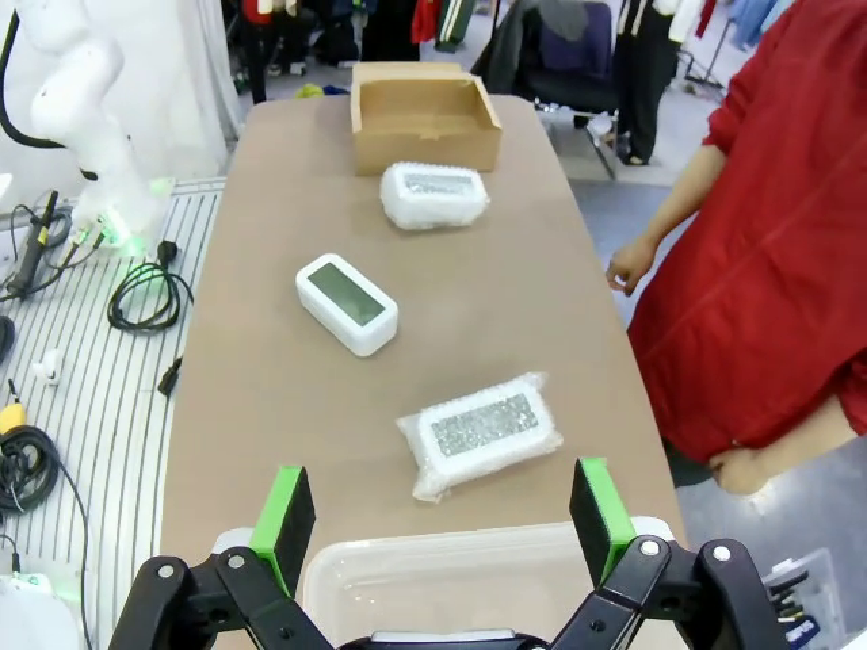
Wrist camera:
Question: Teleop here, how wide is the white clock at (342,298) so I can set the jaws in cm?
Answer: approximately 8.0 cm

Question: What is the direct line distance between the white clock at (342,298) and the cardboard box at (416,111) in cm?
Answer: approximately 50.5 cm

Question: I want to know how far the white clock at (342,298) is from the camera. (Unit: cm)
Answer: approximately 59.5 cm

